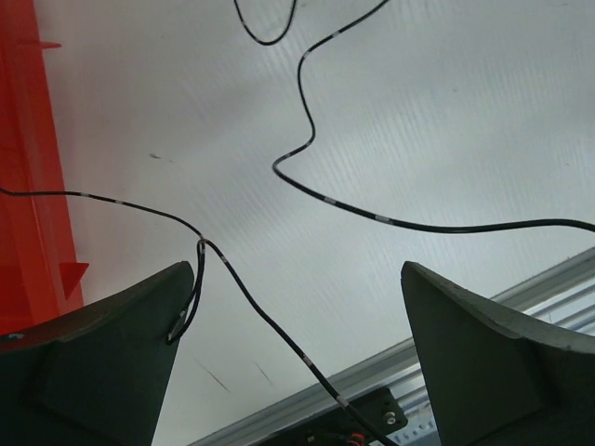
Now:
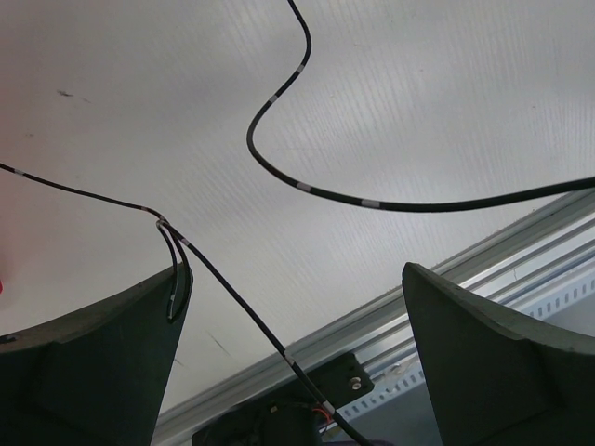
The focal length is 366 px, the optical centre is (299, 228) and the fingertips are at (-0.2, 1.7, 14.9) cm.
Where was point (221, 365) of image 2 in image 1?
[264, 393]
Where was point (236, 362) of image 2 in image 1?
[278, 392]
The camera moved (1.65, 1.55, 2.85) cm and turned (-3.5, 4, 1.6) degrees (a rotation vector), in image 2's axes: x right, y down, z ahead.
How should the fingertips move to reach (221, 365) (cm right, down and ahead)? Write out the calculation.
Same point in image 1: (264, 393)
Lens distortion: small
Without the rotation = (264, 393) rotated by (3.5, -4, -1.6) degrees = (243, 369)
Parallax in x = 243 - 221 = 22 px
Pixels from centre = 243 - 299 = -56 px
Depth = (focal length * move right - pixels from centre * move ahead) / parallax = (366 * 1.65 - (-56) * 2.85) / 22 = (603.9 - (-159.6)) / 22 = 763.5 / 22 = 34.7 cm
Right of the camera = (x - centre x) * depth / focal length = (221 - 299) * 34.7 / 366 = -7.4 cm
Down from the camera = (y - centre y) * depth / focal length = (365 - 228) * 34.7 / 366 = 13.0 cm
Offset = (right, down, depth) - fingertips = (-7.4, 13.0, 34.7) - (-0.2, 1.7, 14.9) = (-7.2, 11.3, 19.8) cm
Between the fingers? no
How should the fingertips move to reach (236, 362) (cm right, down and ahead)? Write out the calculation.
Same point in image 1: (278, 392)
Lens distortion: small
Without the rotation = (278, 392) rotated by (3.5, -4, -1.6) degrees = (257, 368)
Parallax in x = 257 - 236 = 21 px
Pixels from centre = 257 - 299 = -42 px
Depth = (focal length * move right - pixels from centre * move ahead) / parallax = (366 * 1.65 - (-42) * 2.85) / 21 = (603.9 - (-119.7)) / 21 = 723.6 / 21 = 34.5 cm
Right of the camera = (x - centre x) * depth / focal length = (236 - 299) * 34.5 / 366 = -5.9 cm
Down from the camera = (y - centre y) * depth / focal length = (362 - 228) * 34.5 / 366 = 12.6 cm
Offset = (right, down, depth) - fingertips = (-5.9, 12.6, 34.5) - (-0.2, 1.7, 14.9) = (-5.7, 10.9, 19.6) cm
Between the fingers? no
